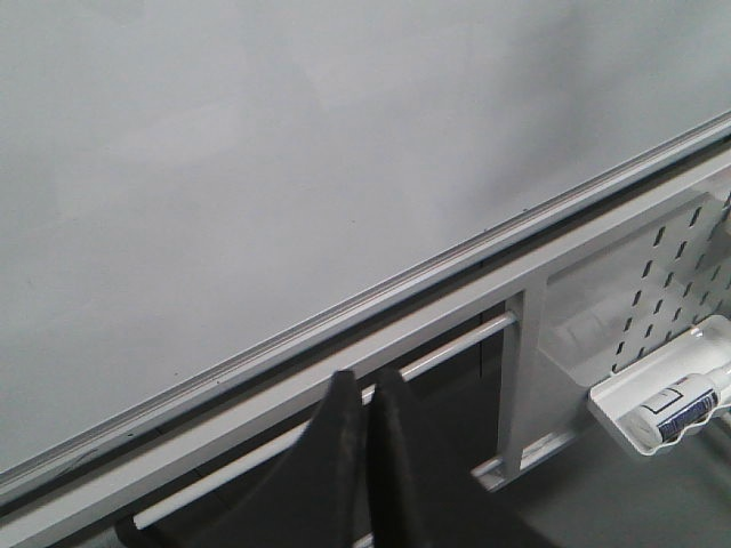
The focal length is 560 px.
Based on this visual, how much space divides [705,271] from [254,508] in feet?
1.957

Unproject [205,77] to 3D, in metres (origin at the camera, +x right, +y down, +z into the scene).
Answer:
(-0.057, -0.062, 0.202)

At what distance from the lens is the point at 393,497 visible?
0.073 meters

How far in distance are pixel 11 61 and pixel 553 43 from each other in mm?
224

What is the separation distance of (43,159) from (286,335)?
0.508 ft

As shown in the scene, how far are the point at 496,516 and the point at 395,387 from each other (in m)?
0.037

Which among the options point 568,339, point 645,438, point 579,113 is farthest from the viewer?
point 645,438

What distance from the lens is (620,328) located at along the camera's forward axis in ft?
1.790

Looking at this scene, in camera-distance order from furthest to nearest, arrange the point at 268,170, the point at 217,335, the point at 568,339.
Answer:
the point at 568,339 > the point at 217,335 > the point at 268,170

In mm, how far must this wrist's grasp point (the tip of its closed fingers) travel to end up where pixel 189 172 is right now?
140

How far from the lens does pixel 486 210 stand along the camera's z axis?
32.5 centimetres

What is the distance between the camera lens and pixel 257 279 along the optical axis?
273 millimetres

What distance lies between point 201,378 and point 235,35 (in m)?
0.179

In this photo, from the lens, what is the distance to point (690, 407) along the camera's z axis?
56.7 centimetres

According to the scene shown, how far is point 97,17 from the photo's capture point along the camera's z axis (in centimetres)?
17.5

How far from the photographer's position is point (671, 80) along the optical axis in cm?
33.4

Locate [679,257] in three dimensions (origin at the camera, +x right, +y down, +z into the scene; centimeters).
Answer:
(27.9, 0.6, 50.7)

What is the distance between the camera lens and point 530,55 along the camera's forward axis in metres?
0.269

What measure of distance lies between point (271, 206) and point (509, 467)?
0.496 meters

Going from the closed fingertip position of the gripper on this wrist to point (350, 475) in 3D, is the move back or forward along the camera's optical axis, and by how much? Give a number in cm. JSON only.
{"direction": "back", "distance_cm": 4.0}

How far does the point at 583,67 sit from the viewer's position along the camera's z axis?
0.957 ft

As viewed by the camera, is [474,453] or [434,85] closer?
[434,85]

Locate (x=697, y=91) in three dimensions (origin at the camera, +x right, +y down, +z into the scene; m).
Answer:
(0.206, -0.099, 0.354)

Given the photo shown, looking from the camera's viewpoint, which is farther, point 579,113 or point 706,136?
point 706,136

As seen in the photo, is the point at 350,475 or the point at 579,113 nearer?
the point at 350,475

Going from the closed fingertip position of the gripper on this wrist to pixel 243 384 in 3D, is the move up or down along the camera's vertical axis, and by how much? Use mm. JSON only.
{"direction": "down", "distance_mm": 45}

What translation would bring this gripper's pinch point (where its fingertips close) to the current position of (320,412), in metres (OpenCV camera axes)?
(-0.007, -0.006, -0.024)
